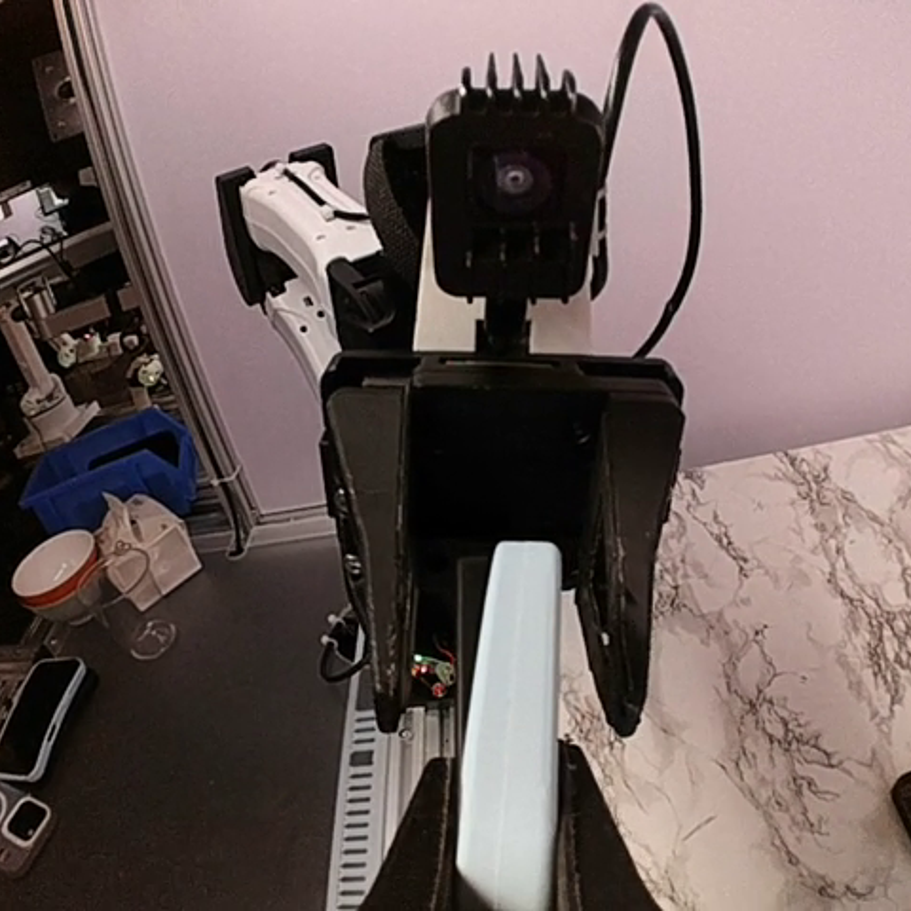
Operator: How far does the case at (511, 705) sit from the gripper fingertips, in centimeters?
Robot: roughly 2.1 centimeters
